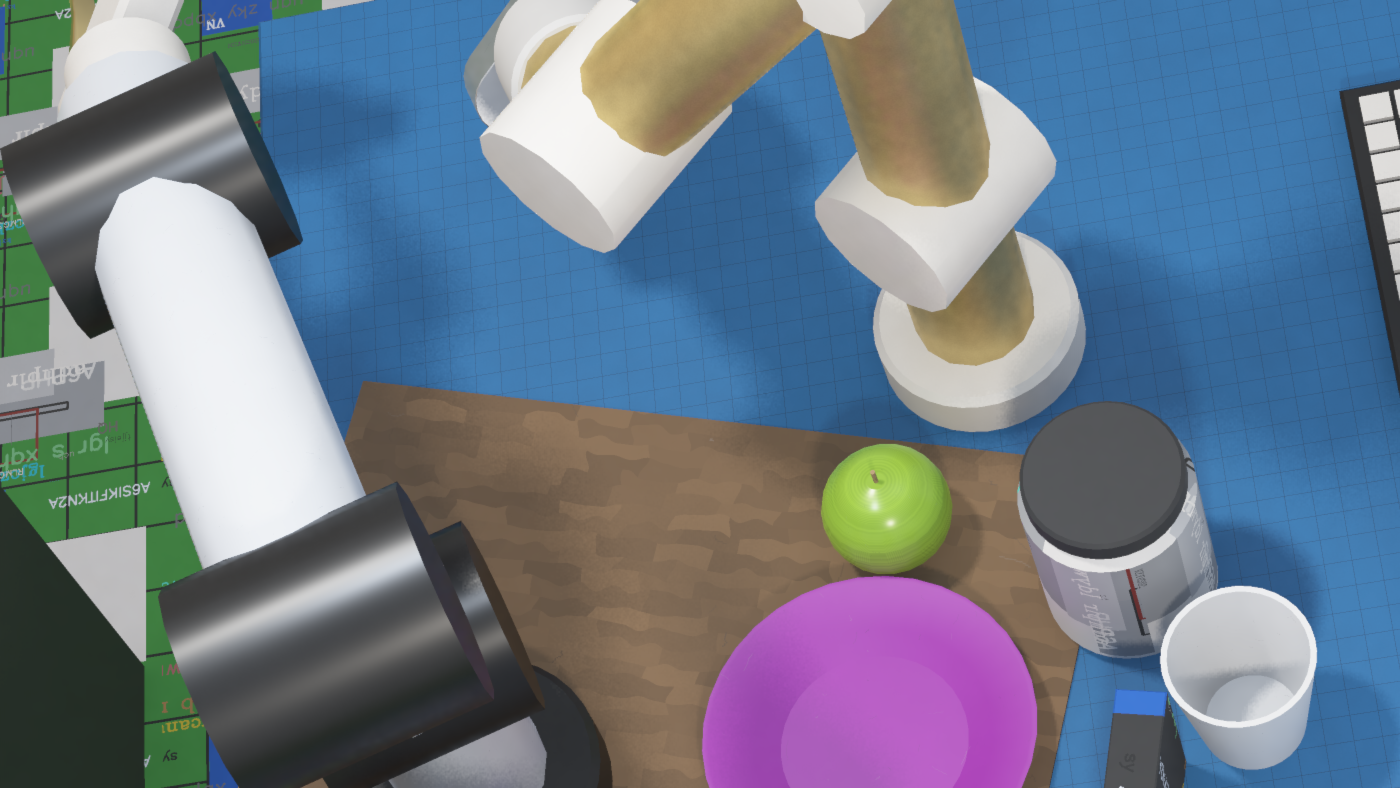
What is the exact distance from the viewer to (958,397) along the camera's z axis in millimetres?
2082

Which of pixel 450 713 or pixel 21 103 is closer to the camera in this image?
pixel 450 713

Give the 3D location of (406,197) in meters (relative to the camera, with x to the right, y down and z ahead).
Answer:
(-0.168, -0.113, 2.264)

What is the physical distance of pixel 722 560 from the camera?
2104 mm

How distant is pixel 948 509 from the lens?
2048 millimetres

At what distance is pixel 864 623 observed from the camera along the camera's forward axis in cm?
205.4

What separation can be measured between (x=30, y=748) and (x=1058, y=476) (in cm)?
109.5

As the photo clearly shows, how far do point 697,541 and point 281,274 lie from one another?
314mm

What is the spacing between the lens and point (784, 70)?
7.380ft

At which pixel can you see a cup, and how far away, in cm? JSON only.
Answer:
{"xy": [1242, 673], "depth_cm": 200.2}

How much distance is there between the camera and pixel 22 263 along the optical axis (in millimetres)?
3307

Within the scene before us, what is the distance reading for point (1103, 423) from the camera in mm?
1950

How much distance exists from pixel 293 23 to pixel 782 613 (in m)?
0.523

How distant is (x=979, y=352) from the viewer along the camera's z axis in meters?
2.078

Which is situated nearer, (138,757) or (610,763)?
(610,763)

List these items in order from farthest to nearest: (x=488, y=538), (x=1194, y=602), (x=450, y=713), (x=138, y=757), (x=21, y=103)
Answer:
1. (x=21, y=103)
2. (x=138, y=757)
3. (x=488, y=538)
4. (x=1194, y=602)
5. (x=450, y=713)

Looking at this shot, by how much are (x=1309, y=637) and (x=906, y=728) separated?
0.223 m

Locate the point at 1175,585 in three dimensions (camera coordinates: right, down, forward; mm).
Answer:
(236, 95, 1966)
